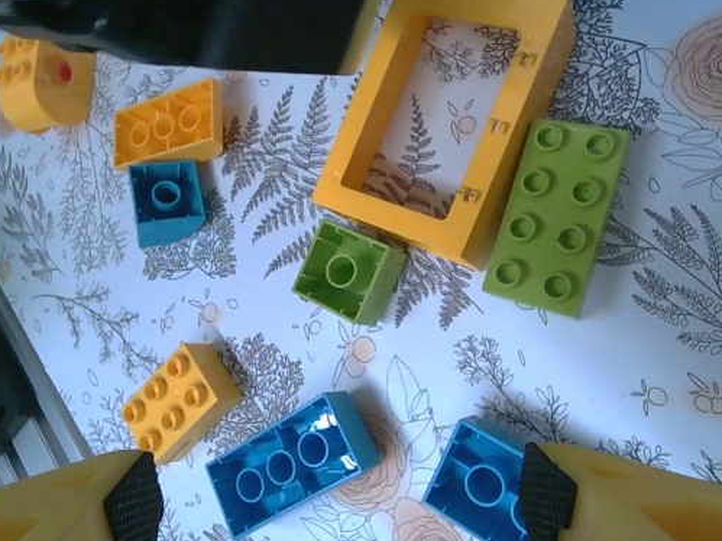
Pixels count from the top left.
Quick check: is the hand left or right of the green brick at [541, 259] in the frame? left
Please say which is farther from the gripper's fingertips: the blue brick at [320, 446] or the orange lego at [536, 12]. orange lego
Picture-wise, is the blue brick at [320, 446] up or down from the green brick at [541, 259]? down
